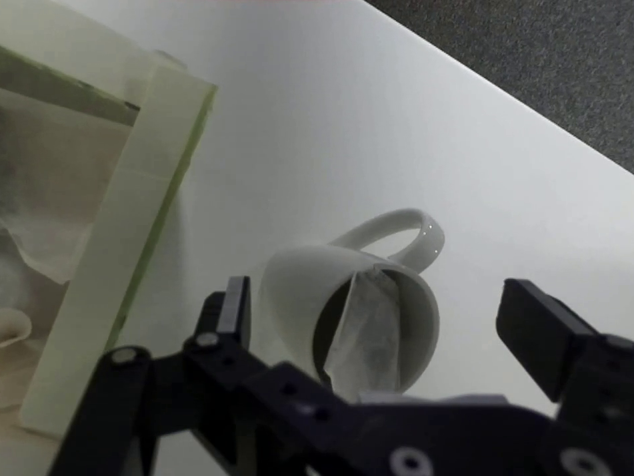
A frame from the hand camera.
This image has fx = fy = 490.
> Estimate, in the real 3D scene, the distance from the spot at pixel (582, 83) to the spot at pixel (505, 63).
Estimated: 14.0 inches.
> Range to the spot at pixel (416, 42)?
It's about 12.9 inches away.
> So how far away from us is the spot at pixel (342, 73) in this picture?
Maybe 12.3 inches.
> the spot at pixel (582, 83) or the spot at pixel (75, 166) nearer to camera
The spot at pixel (75, 166) is nearer.
